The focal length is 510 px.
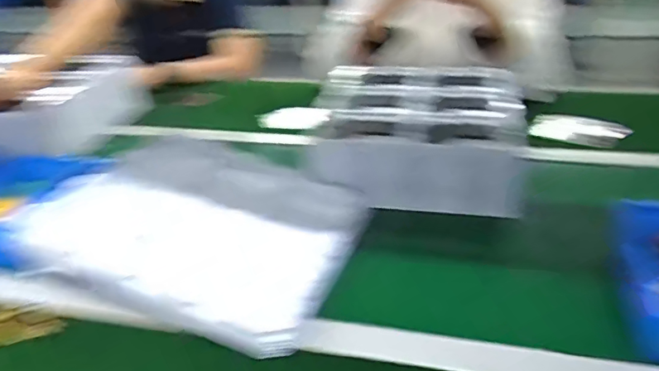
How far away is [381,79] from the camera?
3.023 feet

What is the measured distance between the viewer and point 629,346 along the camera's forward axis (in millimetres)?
561

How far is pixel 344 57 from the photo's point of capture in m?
1.082

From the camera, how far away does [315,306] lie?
53.5 centimetres

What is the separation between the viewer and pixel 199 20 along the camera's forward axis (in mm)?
1330

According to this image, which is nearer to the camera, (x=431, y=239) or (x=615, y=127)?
(x=431, y=239)

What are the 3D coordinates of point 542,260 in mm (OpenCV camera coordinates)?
(257, 90, 620)

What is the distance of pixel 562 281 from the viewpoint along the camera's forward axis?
1.959ft

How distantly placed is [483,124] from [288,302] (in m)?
0.388

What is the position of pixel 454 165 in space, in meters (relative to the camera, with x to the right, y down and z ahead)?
(0.167, -0.027, 0.682)

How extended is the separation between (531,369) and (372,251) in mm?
297

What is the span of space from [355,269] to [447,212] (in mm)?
160

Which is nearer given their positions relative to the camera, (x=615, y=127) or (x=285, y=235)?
(x=285, y=235)

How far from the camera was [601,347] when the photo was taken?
59.1 cm

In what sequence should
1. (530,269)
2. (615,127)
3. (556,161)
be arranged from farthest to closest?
(615,127), (556,161), (530,269)

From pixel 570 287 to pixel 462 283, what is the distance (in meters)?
0.145

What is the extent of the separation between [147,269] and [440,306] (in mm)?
399

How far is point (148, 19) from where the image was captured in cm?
131.5

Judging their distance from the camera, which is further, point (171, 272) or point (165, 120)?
point (165, 120)

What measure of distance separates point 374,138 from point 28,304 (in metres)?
0.466

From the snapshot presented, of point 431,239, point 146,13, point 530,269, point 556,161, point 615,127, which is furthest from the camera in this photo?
point 146,13

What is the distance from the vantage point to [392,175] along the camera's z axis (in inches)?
28.28

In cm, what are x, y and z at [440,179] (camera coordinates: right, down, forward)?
(15.1, -0.8, 69.6)
